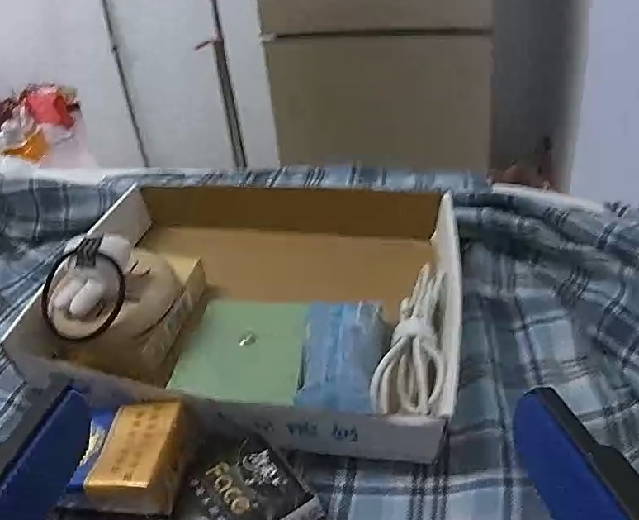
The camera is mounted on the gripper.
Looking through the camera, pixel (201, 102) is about 170.6 cm away.
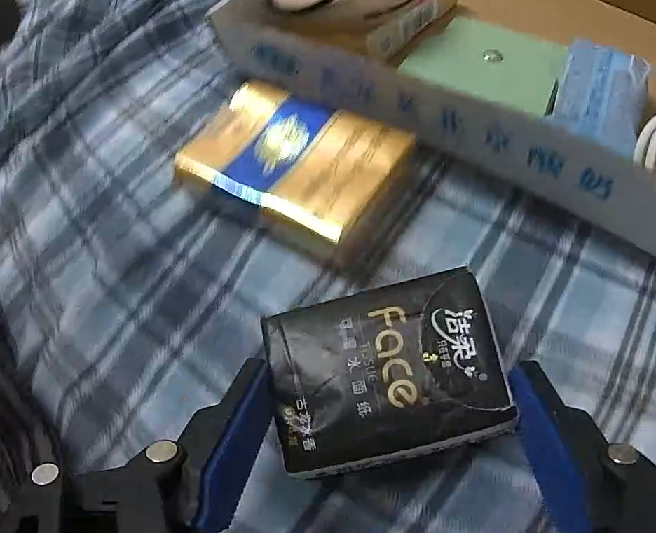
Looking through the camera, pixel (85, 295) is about 17.0 cm away.
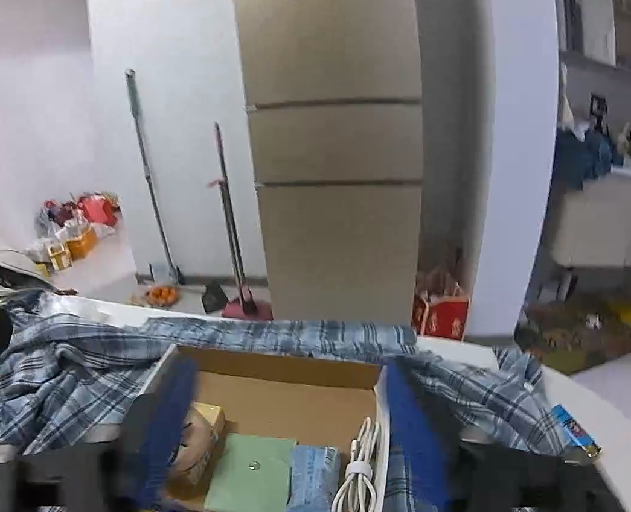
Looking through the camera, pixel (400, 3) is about 83.9 cm away.
